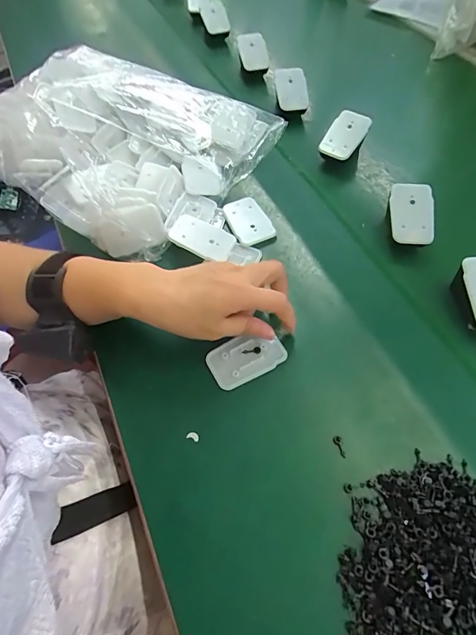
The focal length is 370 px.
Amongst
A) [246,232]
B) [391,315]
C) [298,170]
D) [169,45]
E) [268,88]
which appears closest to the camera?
[391,315]

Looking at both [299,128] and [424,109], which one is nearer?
[299,128]

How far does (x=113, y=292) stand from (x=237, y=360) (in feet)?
0.410

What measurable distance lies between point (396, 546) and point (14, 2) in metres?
1.189

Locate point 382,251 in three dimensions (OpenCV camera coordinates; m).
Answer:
(0.157, -0.072, 0.408)

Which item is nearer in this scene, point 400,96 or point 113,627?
point 113,627

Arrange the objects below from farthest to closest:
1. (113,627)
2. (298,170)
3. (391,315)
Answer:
(298,170) > (391,315) > (113,627)

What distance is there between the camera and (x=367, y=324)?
15.30 inches

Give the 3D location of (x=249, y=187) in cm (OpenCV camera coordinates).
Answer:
(1.5, -16.2, 46.9)

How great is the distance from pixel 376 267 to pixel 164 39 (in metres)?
0.593

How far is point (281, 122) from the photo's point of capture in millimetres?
476

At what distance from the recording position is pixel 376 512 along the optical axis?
0.913 ft

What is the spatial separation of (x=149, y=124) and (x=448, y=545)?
0.506 metres

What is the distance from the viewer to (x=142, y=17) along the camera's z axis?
28.49 inches

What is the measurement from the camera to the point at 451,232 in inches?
34.68

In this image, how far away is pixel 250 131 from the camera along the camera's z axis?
18.52 inches

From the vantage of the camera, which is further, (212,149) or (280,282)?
(212,149)

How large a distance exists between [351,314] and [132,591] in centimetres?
31.2

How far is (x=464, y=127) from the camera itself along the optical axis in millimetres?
644

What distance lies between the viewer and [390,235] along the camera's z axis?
0.399 m

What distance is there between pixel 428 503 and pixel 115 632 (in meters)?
0.260

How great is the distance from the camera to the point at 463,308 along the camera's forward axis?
0.357 meters

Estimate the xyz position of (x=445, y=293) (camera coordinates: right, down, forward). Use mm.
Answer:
(203, -24, 367)
